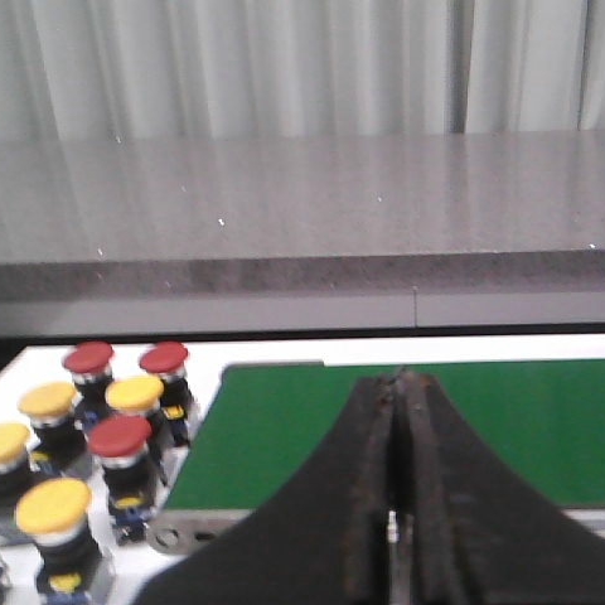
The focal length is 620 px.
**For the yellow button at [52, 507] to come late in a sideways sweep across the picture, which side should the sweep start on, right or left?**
right

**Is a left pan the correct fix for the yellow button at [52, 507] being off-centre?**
yes

